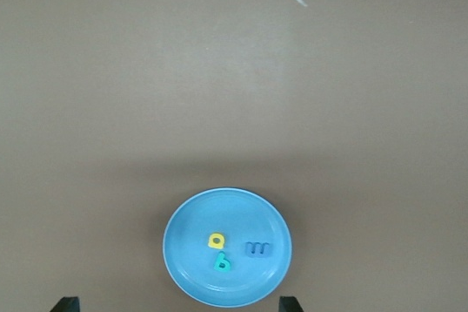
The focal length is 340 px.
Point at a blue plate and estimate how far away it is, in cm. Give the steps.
Position in the image: (227, 246)
Edge pixels: (163, 247), (291, 247)
Size in pixels = 291 - 163 = 128 px
Real size ≈ 19.7 cm
Distance = focal length · real size / size in pixels = 340 · 19.7 / 128 = 52.3 cm
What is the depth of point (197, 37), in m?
0.482
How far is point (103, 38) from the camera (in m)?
0.490
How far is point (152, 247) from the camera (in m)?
0.551
